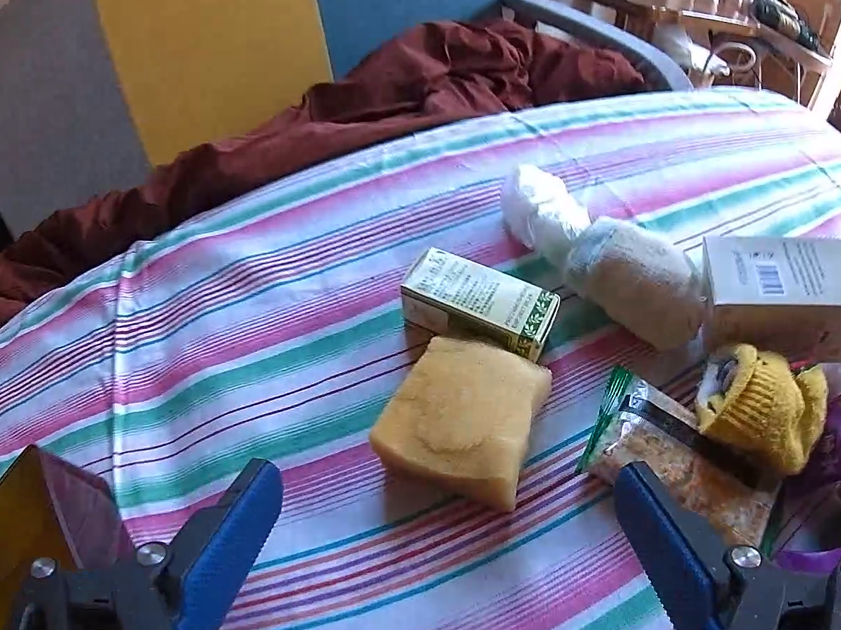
[INFO] farther object (the dark red blanket @ (439, 73) | the striped sheet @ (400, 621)): The dark red blanket
[INFO] the yellow sponge-like block @ (455, 427) camera range: 6.4 inches
[INFO] the striped sheet @ (400, 621)–the yellow sponge-like block @ (455, 427) distance: 3.4 inches
